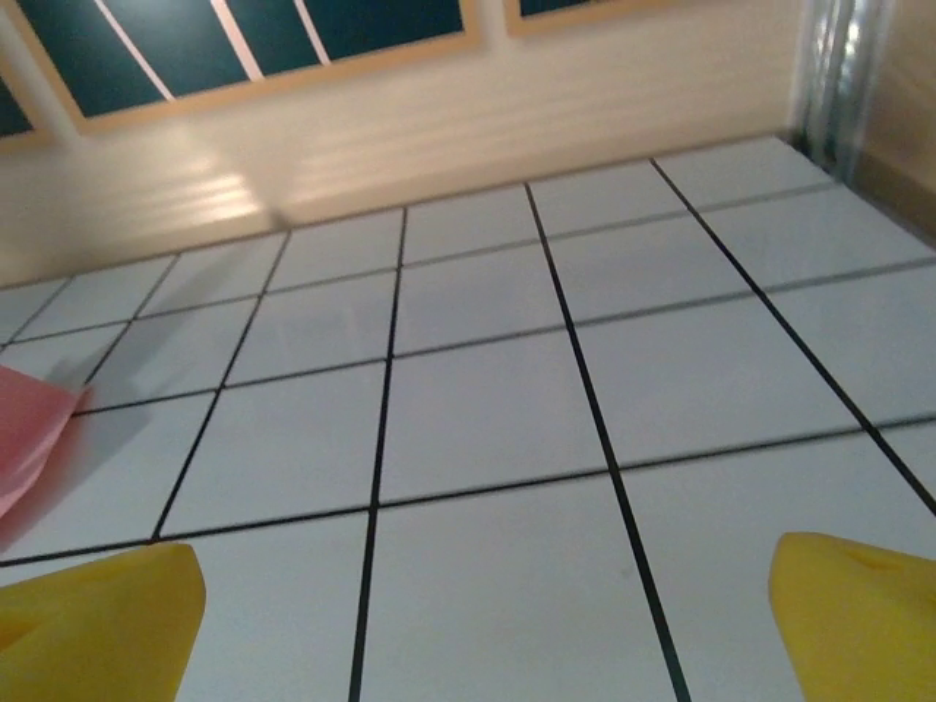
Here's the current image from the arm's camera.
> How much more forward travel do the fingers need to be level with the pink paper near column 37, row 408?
approximately 0.209 meters
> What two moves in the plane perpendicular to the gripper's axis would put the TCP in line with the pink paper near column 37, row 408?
0.248 meters to the left, 0.099 meters down
